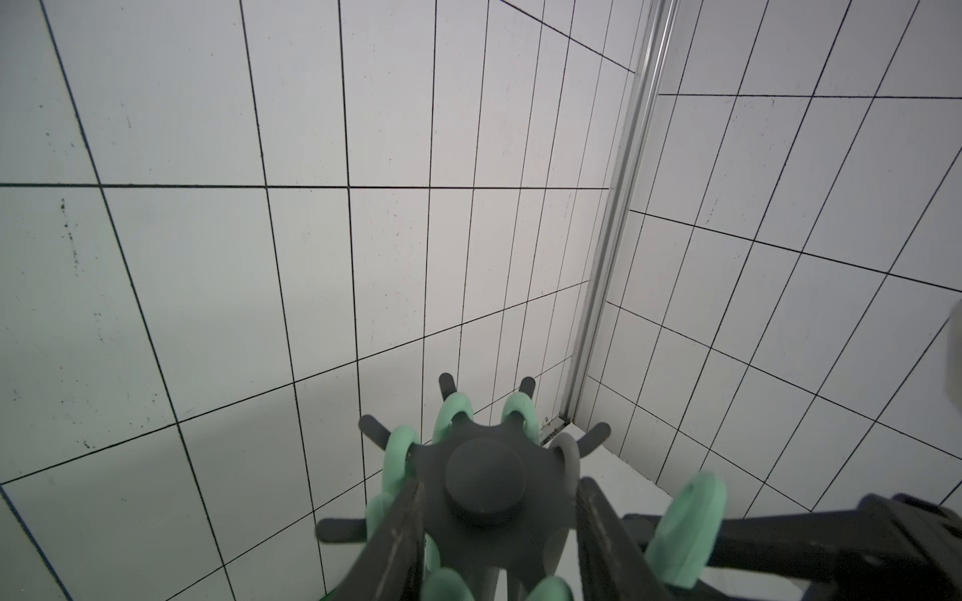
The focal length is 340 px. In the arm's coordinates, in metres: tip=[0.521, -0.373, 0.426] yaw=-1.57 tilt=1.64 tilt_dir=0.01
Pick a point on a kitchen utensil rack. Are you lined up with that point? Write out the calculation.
Kitchen utensil rack: at (487, 482)
Spot straight below the gripper: (497, 493)
Error right in the image ~ -0.003 m
Error up in the image ~ 0.003 m
Image right, in the arm's axes = (cos(yaw), sin(yaw)) = (cos(-1.57), sin(-1.57)) = (0.001, -1.000)
Image up, in the arm's axes = (-sin(yaw), cos(yaw)) = (1.000, 0.001)
Move = error right * image right + error up * image up = -0.003 * (0.001, -1.000) + 0.003 * (1.000, 0.001) = (0.003, 0.003) m
Target = tip + move = (0.521, -0.373) + (0.003, 0.003) = (0.524, -0.370) m
Length of the move = sqrt(0.003**2 + 0.003**2) = 0.004 m
Lined up (within 0.02 m)? 0.004 < 0.02, so yes
